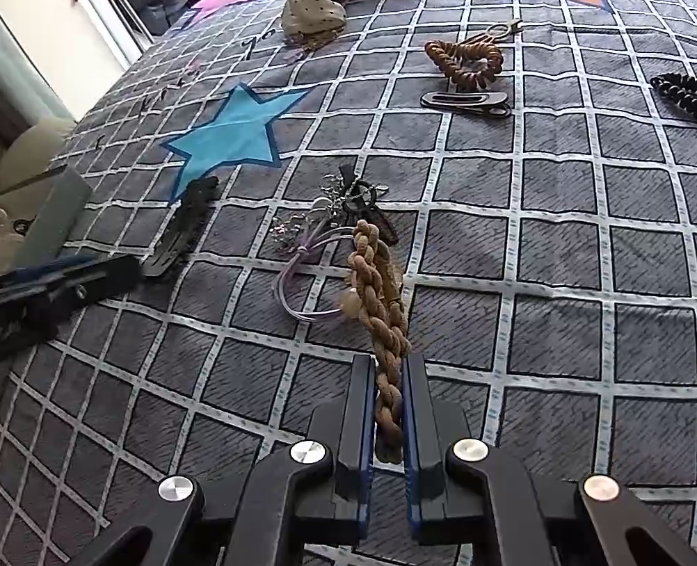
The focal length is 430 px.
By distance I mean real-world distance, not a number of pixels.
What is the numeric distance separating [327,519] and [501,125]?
0.704 ft

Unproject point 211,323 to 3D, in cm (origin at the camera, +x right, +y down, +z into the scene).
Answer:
(-6.9, 2.1, 20.6)

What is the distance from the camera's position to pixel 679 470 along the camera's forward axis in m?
0.107

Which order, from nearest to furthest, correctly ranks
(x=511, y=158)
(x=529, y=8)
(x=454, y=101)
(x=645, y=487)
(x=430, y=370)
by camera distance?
(x=645, y=487) < (x=430, y=370) < (x=511, y=158) < (x=454, y=101) < (x=529, y=8)

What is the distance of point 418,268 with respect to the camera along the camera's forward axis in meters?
0.185

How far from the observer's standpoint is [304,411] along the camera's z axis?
0.168m

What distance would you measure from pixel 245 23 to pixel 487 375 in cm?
47.2

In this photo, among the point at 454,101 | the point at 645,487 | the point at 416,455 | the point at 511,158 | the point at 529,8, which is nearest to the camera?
the point at 416,455

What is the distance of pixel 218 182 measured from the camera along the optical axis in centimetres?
26.2

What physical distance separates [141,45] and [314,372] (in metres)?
1.426

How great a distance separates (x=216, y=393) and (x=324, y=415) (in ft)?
0.352

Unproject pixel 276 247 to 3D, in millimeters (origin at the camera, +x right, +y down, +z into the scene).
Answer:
(-37, -18, 218)

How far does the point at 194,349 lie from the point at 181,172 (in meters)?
0.149

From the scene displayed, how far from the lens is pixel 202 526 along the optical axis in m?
0.065

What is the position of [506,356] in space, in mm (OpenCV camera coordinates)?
(60, 28, 154)

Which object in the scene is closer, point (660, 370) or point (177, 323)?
point (660, 370)

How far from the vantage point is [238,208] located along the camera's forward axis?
243 millimetres

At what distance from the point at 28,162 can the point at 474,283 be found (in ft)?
2.631

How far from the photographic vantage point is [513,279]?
16.8cm

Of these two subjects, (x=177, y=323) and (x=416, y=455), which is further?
(x=177, y=323)

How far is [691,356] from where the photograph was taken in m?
0.125

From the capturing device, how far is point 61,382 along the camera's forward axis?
0.732ft

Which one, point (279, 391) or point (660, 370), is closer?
point (660, 370)
